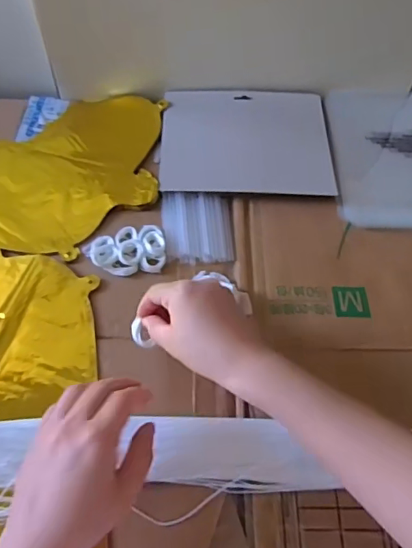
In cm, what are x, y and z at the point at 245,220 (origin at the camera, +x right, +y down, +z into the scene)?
(4.3, -6.2, 55.5)

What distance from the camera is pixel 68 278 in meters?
0.505

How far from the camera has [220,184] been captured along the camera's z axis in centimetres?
56.9

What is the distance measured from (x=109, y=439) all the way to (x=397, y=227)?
0.376 m

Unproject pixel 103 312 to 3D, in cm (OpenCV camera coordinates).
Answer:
(-9.9, 3.4, 49.5)

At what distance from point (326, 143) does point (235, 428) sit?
0.347m

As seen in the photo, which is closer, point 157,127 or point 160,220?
point 160,220

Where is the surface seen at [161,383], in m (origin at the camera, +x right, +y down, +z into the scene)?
(-0.040, 0.093, 0.461)

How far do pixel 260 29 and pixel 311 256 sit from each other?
0.325 meters

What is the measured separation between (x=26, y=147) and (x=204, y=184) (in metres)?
0.220

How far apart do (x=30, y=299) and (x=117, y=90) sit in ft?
1.032

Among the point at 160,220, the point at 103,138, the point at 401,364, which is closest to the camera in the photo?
the point at 401,364

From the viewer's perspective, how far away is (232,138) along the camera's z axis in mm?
605

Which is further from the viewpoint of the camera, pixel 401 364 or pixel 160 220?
pixel 160 220

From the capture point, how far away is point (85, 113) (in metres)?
0.627

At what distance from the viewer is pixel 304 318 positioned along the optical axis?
50.0 cm

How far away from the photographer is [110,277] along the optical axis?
50.9cm

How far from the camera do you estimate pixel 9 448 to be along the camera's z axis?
41.4 cm

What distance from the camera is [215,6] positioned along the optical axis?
645 mm

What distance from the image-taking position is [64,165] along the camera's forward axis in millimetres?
576

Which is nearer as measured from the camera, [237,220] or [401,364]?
[401,364]

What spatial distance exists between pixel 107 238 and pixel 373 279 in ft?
0.904

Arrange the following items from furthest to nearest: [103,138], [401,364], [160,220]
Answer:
[103,138] → [160,220] → [401,364]
